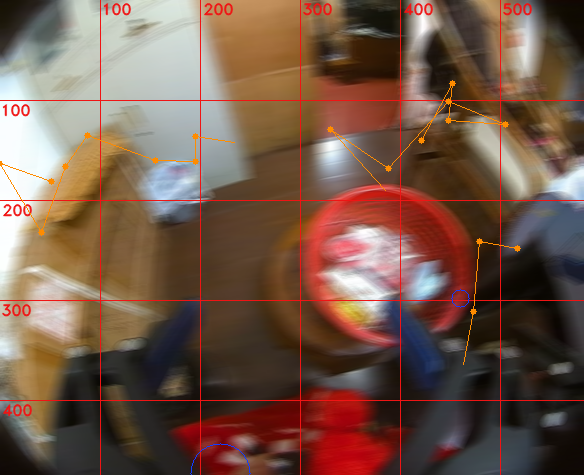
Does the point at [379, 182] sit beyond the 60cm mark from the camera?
Yes.

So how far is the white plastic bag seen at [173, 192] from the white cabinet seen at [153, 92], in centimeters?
44.9cm.

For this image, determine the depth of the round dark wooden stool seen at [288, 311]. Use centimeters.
38.9cm.

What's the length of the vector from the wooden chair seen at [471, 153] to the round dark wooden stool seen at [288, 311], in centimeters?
66.6cm.

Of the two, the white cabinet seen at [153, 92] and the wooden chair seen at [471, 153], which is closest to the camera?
The wooden chair.

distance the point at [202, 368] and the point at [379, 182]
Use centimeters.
117.9cm.

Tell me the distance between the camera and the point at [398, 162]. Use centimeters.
119.8cm.

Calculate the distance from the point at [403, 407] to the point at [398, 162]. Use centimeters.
125.0cm.

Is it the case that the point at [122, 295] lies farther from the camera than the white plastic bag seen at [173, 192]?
No.

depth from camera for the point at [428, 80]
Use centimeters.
54.0cm.

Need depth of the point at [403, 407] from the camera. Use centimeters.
53.9cm.

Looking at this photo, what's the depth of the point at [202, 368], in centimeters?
66.1cm.

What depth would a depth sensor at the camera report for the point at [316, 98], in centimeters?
123.6cm.

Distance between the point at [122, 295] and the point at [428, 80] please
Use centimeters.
128.5cm.

